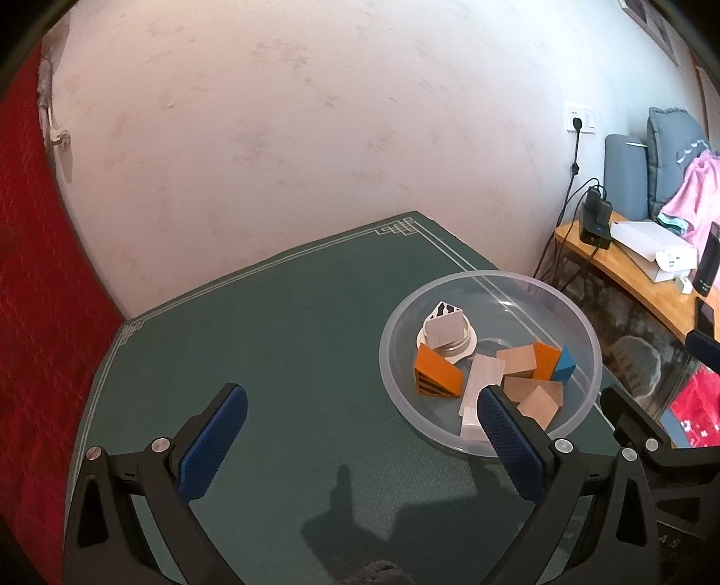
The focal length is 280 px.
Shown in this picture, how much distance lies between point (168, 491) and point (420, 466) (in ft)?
0.658

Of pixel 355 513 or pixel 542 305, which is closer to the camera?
pixel 355 513

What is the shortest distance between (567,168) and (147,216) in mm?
1105

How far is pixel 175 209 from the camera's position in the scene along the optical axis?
46.4 cm

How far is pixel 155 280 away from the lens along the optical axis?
534 millimetres

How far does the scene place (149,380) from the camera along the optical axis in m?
0.340

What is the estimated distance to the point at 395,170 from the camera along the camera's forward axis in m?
0.524

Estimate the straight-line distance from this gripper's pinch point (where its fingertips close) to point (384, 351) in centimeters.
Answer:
13.1

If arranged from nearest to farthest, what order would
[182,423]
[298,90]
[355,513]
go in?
[355,513] → [182,423] → [298,90]

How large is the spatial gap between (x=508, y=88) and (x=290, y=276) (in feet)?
2.179

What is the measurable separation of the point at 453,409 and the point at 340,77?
566 millimetres

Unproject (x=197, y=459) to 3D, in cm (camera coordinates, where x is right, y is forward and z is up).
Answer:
(-4.8, 6.2, -4.5)

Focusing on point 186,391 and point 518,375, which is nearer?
point 518,375

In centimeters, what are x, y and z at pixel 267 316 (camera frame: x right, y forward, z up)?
(-13.7, 39.8, -1.7)

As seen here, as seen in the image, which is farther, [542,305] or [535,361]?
[542,305]

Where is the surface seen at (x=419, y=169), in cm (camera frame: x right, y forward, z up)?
(12.7, 53.2, 28.9)

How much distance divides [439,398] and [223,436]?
0.206 metres

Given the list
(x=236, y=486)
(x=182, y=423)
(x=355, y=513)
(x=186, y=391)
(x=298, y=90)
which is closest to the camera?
(x=355, y=513)

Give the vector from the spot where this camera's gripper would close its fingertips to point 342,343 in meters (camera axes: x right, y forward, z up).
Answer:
(-0.021, 0.197, -0.011)

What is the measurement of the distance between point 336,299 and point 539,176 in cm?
65.0

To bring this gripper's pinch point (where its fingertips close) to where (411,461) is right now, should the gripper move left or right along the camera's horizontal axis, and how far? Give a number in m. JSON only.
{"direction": "right", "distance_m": 0.043}

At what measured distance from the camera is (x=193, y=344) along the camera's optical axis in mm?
386

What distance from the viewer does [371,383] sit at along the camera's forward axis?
275mm

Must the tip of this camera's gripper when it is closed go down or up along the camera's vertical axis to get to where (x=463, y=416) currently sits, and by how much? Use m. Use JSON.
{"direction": "down", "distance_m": 0.053}

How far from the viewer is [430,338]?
247mm

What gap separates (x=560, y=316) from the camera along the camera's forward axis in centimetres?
25.3

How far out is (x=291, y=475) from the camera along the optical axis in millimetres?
209
